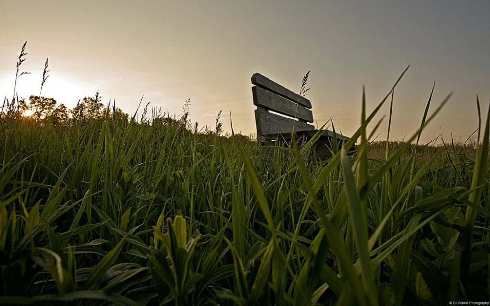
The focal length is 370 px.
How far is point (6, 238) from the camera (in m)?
0.912
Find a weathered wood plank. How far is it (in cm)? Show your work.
Location: (280, 104)
Endpoints: (252, 92), (312, 118)
Span in pixels = √((312 - 252)² + (118 - 92)²) = 65 px
True span ≈ 63.8 cm
Depth = focal length × true span / span in pixels = 370 × 63.8 / 65 = 363.2 cm
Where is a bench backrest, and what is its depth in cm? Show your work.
Location: (279, 105)
Endpoints: (252, 83), (311, 130)
Span in pixels = √((311 - 252)² + (130 - 83)²) = 75 px
True span ≈ 72.3 cm
Depth = focal length × true span / span in pixels = 370 × 72.3 / 75 = 356.7 cm
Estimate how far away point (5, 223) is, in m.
0.909
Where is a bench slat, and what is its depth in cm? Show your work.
Location: (277, 124)
Endpoints: (255, 121), (314, 129)
Span in pixels = √((314 - 255)² + (129 - 121)²) = 60 px
True span ≈ 54.3 cm
Depth = focal length × true span / span in pixels = 370 × 54.3 / 60 = 334.9 cm
